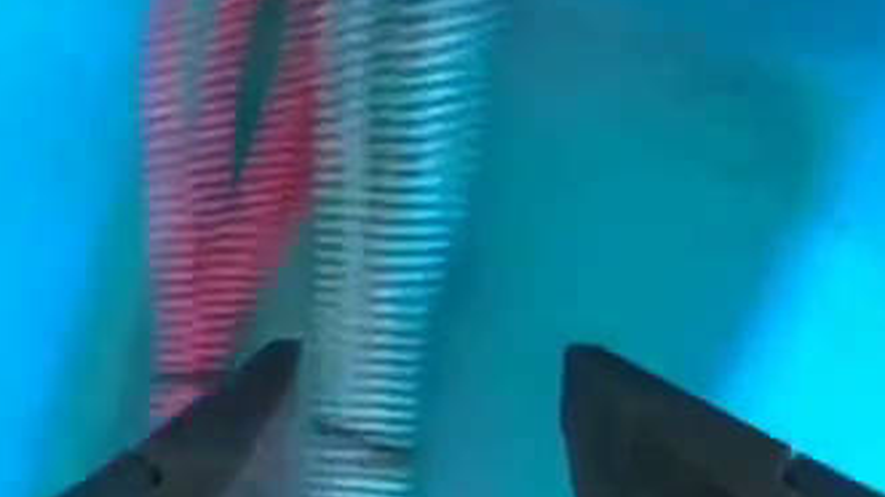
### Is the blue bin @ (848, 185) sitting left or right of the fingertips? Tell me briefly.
That's right.

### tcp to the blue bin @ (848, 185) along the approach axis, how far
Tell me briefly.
I'd say 32 mm.

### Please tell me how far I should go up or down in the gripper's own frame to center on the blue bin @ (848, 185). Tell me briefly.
You need 16 mm up.

